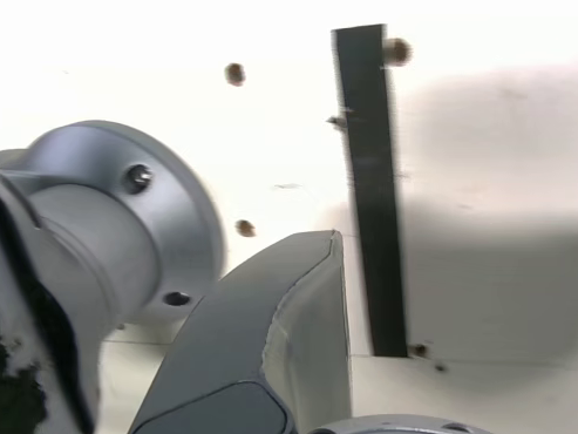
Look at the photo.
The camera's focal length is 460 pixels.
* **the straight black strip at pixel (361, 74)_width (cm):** 1.6
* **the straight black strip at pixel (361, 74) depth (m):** 0.169
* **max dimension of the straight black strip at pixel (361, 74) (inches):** 5.8
